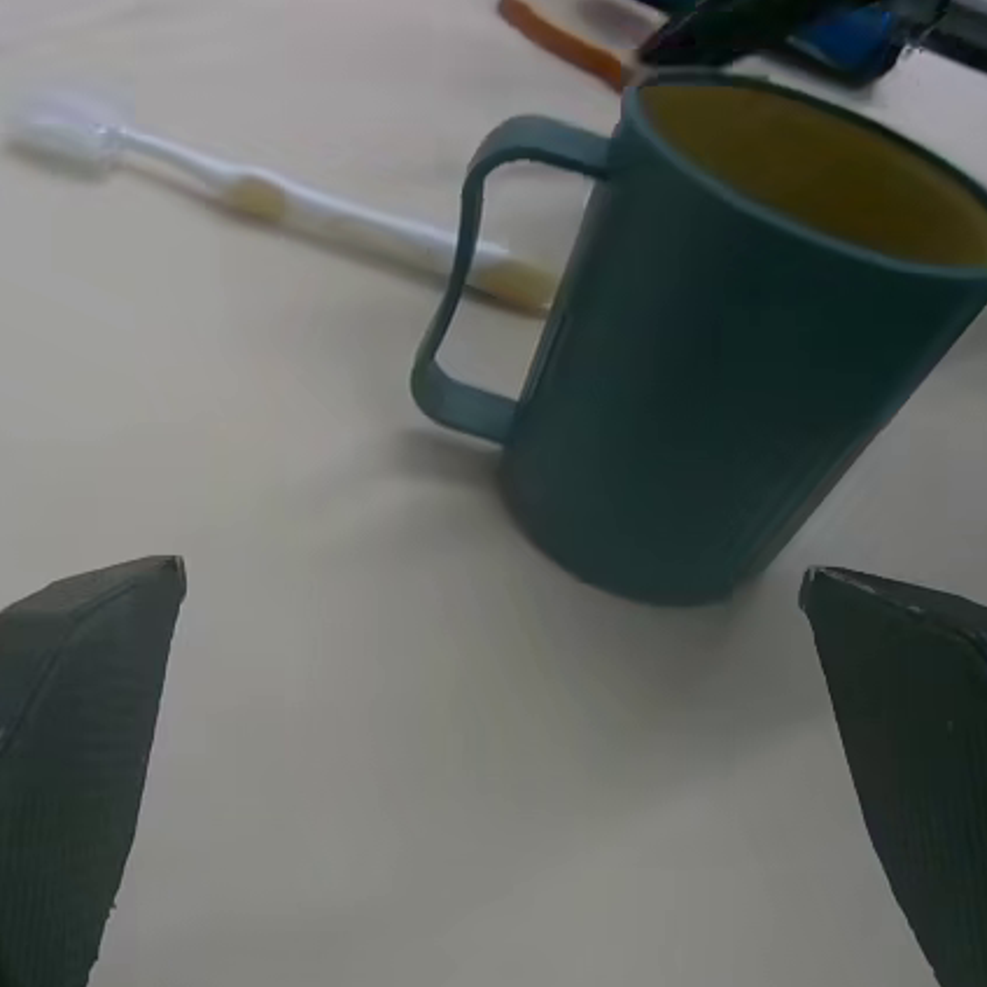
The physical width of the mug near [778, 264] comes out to 9.8 centimeters.
